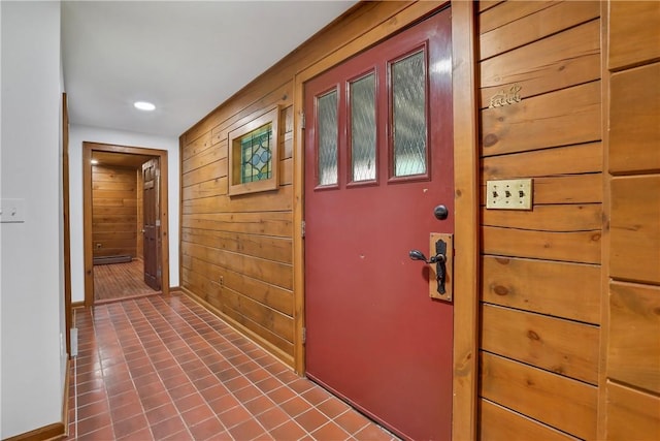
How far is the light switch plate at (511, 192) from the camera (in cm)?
110.8
